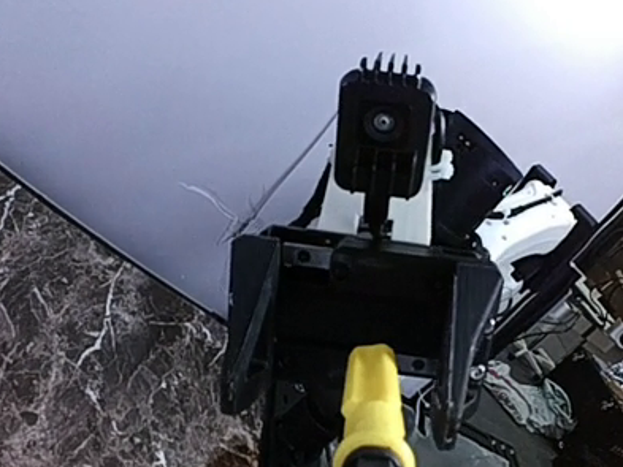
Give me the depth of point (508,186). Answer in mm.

Maybe 294 mm.

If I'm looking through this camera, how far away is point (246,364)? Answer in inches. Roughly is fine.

I'd estimate 7 in.

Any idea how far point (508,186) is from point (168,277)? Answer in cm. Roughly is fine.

It's about 59 cm.

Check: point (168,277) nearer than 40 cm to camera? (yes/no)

no

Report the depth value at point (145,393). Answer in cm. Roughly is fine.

About 54 cm.

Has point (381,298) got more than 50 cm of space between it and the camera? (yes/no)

no

